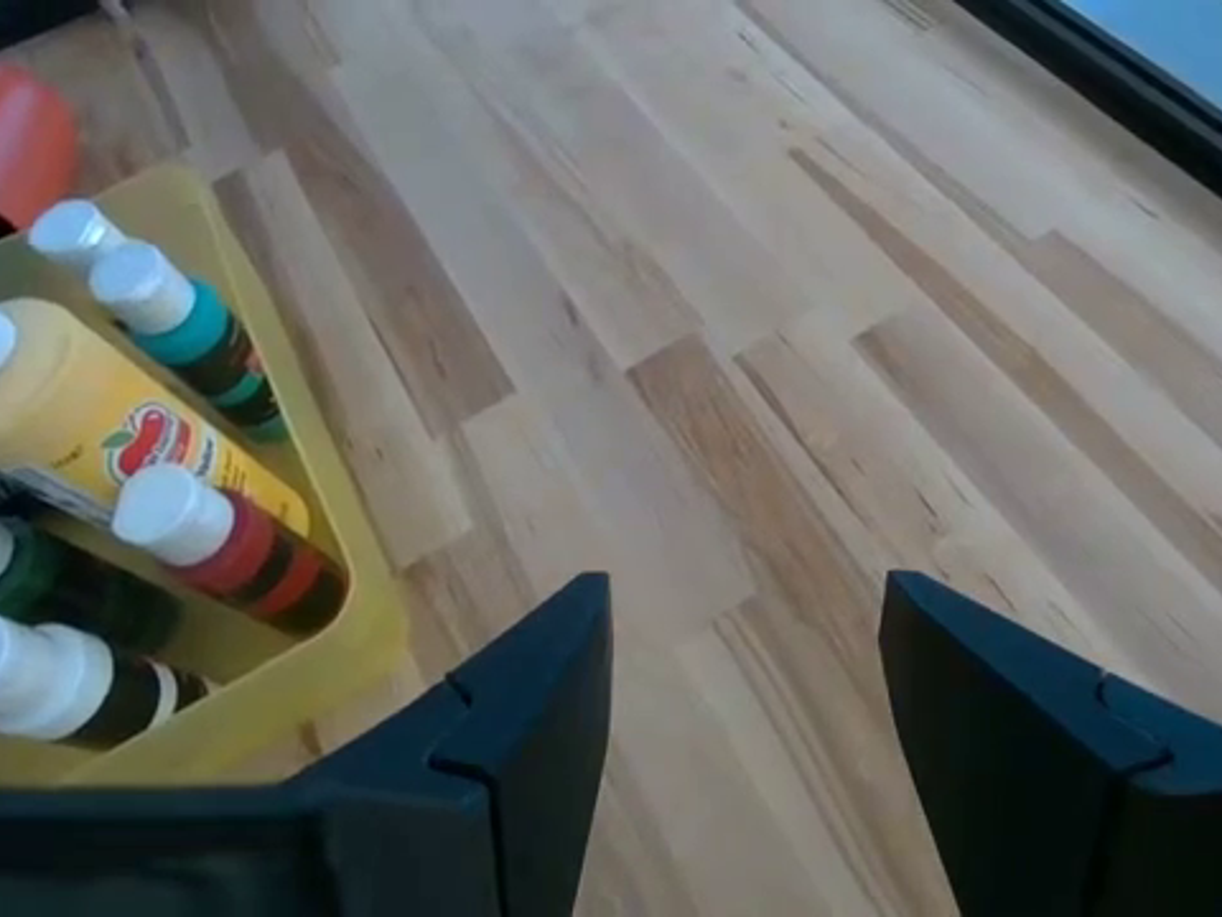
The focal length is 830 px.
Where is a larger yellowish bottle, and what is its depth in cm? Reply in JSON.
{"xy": [34, 398], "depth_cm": 22.6}
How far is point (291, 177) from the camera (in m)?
0.46
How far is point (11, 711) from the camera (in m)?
0.23
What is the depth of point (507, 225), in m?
0.42
